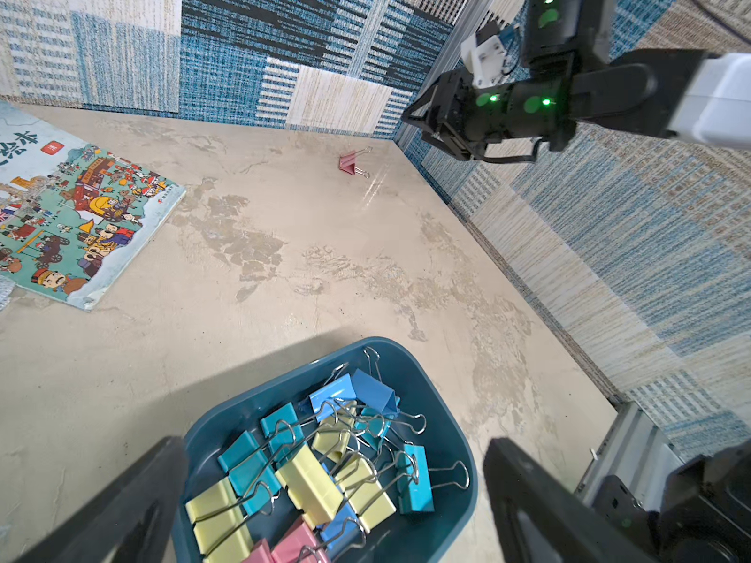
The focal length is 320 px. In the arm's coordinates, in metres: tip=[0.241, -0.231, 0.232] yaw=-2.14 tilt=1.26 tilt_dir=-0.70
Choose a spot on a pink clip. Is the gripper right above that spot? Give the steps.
Pink clip: pixel (299, 536)
Going straight down, the gripper lands at: (233, 533)
Gap right in the picture ≈ 0.049 m
Gap up in the picture ≈ 0.001 m
Picture right, in the arm's axes = (cos(yaw), sin(yaw)) = (cos(-2.14), sin(-2.14)) = (-0.539, -0.842)
Picture up, in the arm's axes = (-sin(yaw), cos(yaw)) = (0.842, -0.539)
Move = gap right × picture right + gap up × picture up = 0.049 × (-0.539, -0.842) + 0.001 × (0.842, -0.539) = (-0.026, -0.042) m
New position = tip + move = (0.241, -0.231) + (-0.026, -0.042) = (0.215, -0.273) m
Distance to move = √((-0.026)² + (-0.042)²) = 0.049 m
Lined up (within 0.02 m)? 0.049 ≥ 0.02, so no
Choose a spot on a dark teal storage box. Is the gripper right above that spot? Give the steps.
Dark teal storage box: pixel (415, 536)
Going straight down, the gripper lands at: (233, 533)
Gap right in the picture ≈ 0.152 m
Gap up in the picture ≈ 0.004 m
Picture right, in the arm's axes = (cos(yaw), sin(yaw)) = (cos(-2.14), sin(-2.14)) = (-0.539, -0.842)
Picture up, in the arm's axes = (-sin(yaw), cos(yaw)) = (0.842, -0.539)
Move = gap right × picture right + gap up × picture up = 0.152 × (-0.539, -0.842) + 0.004 × (0.842, -0.539) = (-0.079, -0.130) m
New position = tip + move = (0.241, -0.231) + (-0.079, -0.130) = (0.162, -0.361) m
Distance to move = √((-0.079)² + (-0.130)²) = 0.152 m
Lined up (within 0.02 m)? 0.152 ≥ 0.02, so no
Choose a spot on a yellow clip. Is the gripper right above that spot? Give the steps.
Yellow clip: pixel (314, 493)
Going straight down, the gripper lands at: (233, 533)
Gap right in the picture ≈ 0.053 m
Gap up in the picture ≈ 0.023 m
Picture right, in the arm's axes = (cos(yaw), sin(yaw)) = (cos(-2.14), sin(-2.14)) = (-0.539, -0.842)
Picture up, in the arm's axes = (-sin(yaw), cos(yaw)) = (0.842, -0.539)
Move = gap right × picture right + gap up × picture up = 0.053 × (-0.539, -0.842) + 0.023 × (0.842, -0.539) = (-0.009, -0.057) m
New position = tip + move = (0.241, -0.231) + (-0.009, -0.057) = (0.232, -0.288) m
Distance to move = √((-0.009)² + (-0.057)²) = 0.058 m
Lined up (within 0.02 m)? 0.058 ≥ 0.02, so no
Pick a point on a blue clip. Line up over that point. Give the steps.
Blue clip: pixel (377, 395)
Going straight down, the gripper lands at: (233, 533)
Gap right in the picture ≈ 0.115 m
Gap up in the picture ≈ 0.107 m
Picture right, in the arm's axes = (cos(yaw), sin(yaw)) = (cos(-2.14), sin(-2.14)) = (-0.539, -0.842)
Picture up, in the arm's axes = (-sin(yaw), cos(yaw)) = (0.842, -0.539)
Move = gap right × picture right + gap up × picture up = 0.115 × (-0.539, -0.842) + 0.107 × (0.842, -0.539) = (0.028, -0.155) m
New position = tip + move = (0.241, -0.231) + (0.028, -0.155) = (0.269, -0.386) m
Distance to move = √(0.028² + (-0.155)²) = 0.158 m
Lined up already (within 0.02 m)? 0.158 ≥ 0.02, so no
